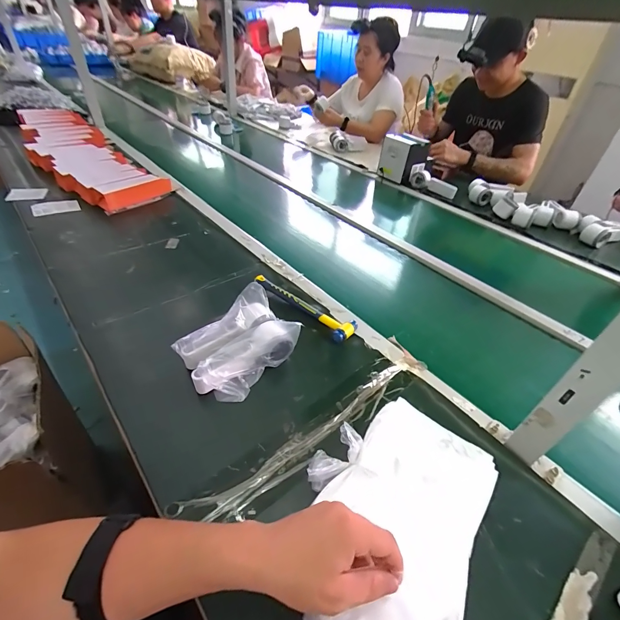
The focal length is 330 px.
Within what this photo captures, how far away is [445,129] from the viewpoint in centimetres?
155.6

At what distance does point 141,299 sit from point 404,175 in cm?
101.8

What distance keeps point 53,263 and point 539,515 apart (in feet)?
3.245

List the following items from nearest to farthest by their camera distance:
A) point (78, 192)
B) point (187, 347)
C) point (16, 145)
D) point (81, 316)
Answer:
1. point (187, 347)
2. point (81, 316)
3. point (78, 192)
4. point (16, 145)

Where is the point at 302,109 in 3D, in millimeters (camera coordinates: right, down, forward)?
(-47, -1242, 2072)

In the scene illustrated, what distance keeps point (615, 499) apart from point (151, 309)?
806 millimetres

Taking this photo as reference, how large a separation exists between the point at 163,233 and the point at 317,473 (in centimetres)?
73.6

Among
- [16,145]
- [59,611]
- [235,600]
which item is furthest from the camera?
[16,145]

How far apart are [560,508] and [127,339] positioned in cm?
71.6

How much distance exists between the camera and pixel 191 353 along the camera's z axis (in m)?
0.530

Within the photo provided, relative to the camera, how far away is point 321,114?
1.643 metres

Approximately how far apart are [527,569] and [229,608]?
13.09 inches

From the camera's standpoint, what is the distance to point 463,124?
4.950 ft

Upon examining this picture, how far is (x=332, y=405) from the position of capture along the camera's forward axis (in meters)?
0.523

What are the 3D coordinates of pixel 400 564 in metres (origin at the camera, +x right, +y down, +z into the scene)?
(0.076, 0.215, 0.283)

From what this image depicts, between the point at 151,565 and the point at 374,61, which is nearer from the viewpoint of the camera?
the point at 151,565

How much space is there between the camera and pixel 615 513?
42.5 centimetres

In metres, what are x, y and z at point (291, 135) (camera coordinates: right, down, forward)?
(-0.100, -0.930, 1.782)

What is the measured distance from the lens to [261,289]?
23.07 inches

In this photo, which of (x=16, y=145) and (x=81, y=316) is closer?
(x=81, y=316)

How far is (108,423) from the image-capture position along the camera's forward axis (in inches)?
49.90

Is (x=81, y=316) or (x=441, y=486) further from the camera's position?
(x=81, y=316)

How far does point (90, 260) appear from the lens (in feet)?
2.498
